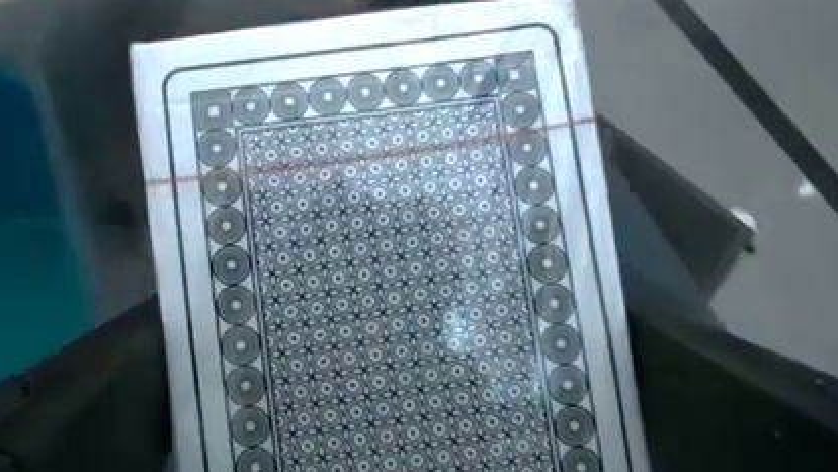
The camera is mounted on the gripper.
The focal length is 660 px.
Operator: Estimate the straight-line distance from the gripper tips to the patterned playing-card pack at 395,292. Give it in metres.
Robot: 0.018 m
